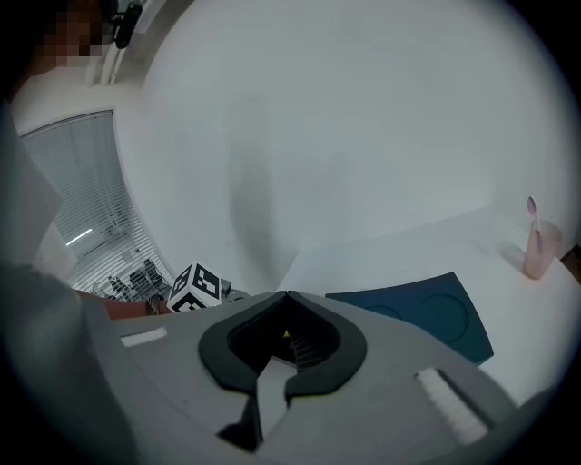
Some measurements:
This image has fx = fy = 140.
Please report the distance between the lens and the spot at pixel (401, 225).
36.9 cm
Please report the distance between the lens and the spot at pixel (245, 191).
49.0 cm
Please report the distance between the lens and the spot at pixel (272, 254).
57.0 cm
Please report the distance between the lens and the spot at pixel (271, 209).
49.3 cm
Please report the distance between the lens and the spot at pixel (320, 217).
46.8 cm
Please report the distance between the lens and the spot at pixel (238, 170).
46.3 cm
